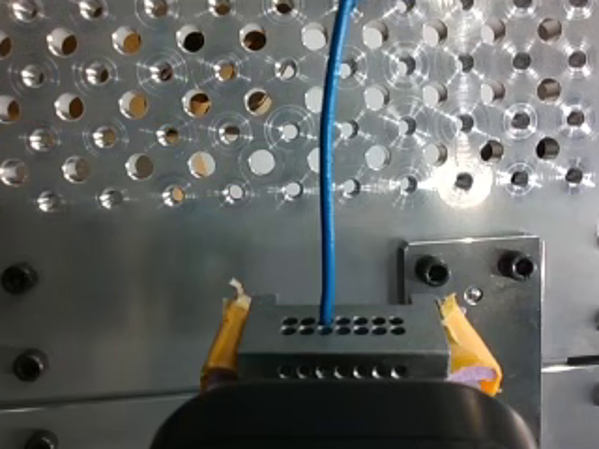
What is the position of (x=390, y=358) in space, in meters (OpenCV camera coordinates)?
(0.017, 0.025, 0.103)

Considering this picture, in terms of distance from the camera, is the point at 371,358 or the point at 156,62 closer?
the point at 371,358

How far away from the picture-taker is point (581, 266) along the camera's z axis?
0.201 metres

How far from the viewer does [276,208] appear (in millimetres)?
194

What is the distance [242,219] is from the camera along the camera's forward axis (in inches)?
7.66

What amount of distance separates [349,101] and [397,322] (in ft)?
0.322

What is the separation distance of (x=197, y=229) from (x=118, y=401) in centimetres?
6.7

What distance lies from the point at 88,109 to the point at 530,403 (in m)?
0.185

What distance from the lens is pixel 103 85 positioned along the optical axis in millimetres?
188

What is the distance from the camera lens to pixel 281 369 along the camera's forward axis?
0.105 m

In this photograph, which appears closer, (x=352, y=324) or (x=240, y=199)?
(x=352, y=324)

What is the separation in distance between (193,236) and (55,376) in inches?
2.70

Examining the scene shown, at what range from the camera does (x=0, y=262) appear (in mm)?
194

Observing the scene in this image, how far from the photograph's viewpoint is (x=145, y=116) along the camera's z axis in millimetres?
189

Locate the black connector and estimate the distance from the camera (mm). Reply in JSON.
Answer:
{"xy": [341, 341], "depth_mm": 107}

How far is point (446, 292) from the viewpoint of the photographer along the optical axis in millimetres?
196

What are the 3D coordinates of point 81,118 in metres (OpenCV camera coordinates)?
(-0.070, -0.034, 0.189)
